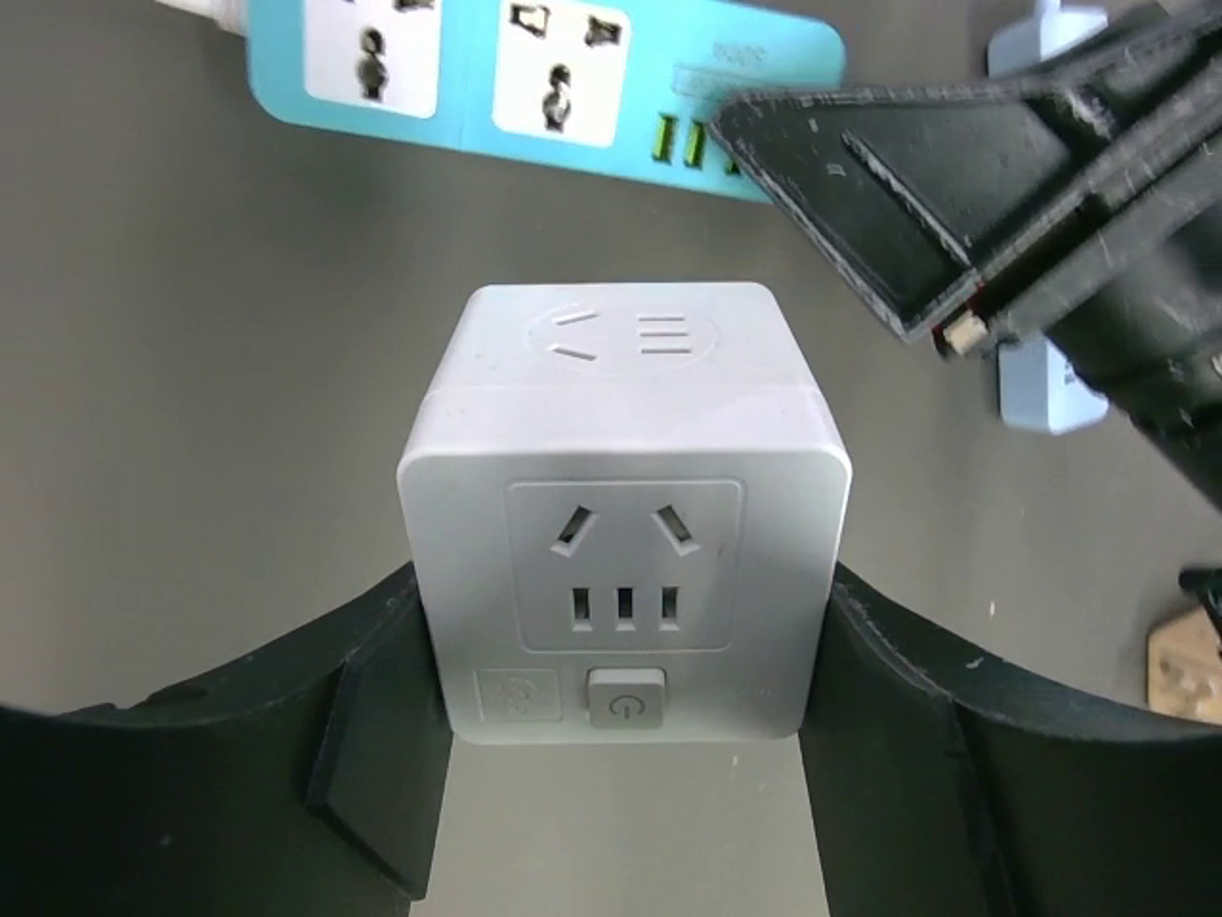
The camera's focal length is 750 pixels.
Prompt: Not the length, the width: how wide is the white plastic cube socket seen at (625, 472)? Tell me briefly.
Response: Roughly 2.4 inches.

Prompt: What's the distance to the teal power strip from the camera position? Tell me briefly.
Response: Approximately 8.8 inches.

